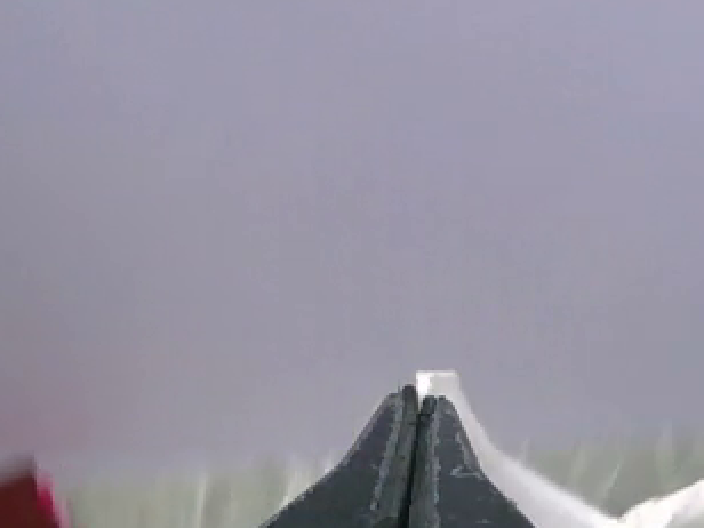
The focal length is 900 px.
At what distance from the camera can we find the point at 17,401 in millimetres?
656

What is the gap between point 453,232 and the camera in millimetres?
618

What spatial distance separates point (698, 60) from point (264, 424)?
0.423 meters

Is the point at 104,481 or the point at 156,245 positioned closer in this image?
the point at 156,245

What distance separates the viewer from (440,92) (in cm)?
54.1

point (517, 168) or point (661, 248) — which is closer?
point (517, 168)

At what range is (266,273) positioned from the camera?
0.615m

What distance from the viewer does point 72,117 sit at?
51.3cm

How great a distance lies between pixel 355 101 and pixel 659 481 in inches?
19.18

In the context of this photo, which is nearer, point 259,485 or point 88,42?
point 88,42

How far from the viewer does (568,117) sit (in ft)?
1.864

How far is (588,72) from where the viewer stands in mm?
547

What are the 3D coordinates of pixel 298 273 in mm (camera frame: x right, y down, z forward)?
(-35, 7, 620)

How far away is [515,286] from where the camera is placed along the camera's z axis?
0.667m

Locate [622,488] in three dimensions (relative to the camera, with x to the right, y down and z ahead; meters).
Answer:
(0.246, 0.204, 0.785)

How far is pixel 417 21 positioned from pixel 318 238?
164 millimetres

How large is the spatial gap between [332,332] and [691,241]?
28.3 cm

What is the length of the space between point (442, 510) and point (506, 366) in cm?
65.0

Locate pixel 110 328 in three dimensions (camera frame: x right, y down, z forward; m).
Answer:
(-0.161, 0.044, 0.623)

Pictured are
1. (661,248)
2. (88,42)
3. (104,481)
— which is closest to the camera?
(88,42)

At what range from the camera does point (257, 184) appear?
56.4 centimetres

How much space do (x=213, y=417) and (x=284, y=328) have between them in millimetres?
107

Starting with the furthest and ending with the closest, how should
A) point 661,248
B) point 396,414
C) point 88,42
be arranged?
point 661,248 → point 88,42 → point 396,414
